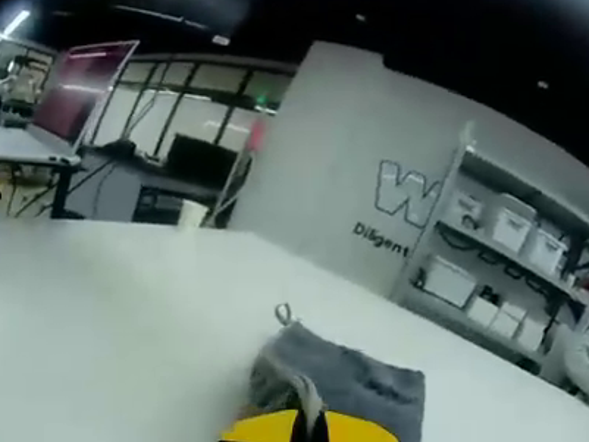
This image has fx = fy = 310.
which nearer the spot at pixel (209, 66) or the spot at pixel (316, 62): The spot at pixel (316, 62)
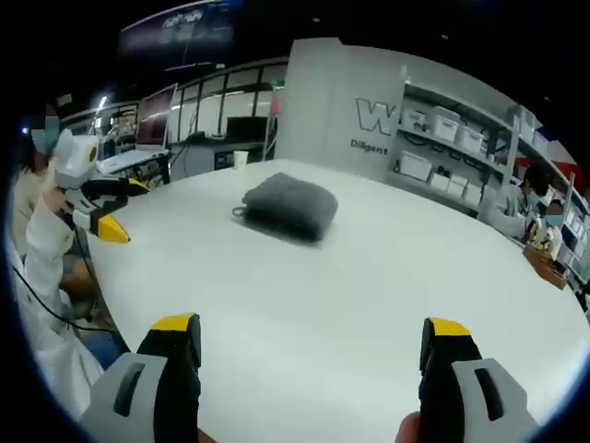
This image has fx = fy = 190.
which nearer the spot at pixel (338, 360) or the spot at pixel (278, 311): The spot at pixel (338, 360)
